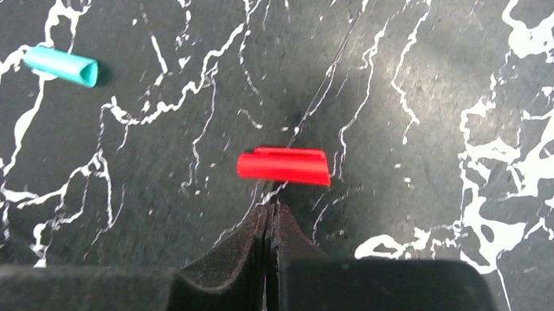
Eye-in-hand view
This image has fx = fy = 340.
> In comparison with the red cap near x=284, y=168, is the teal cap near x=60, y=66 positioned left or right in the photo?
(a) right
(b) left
(b) left
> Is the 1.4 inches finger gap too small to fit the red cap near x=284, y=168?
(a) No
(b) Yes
(a) No
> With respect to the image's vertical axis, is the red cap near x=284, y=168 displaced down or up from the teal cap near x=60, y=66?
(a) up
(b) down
(b) down
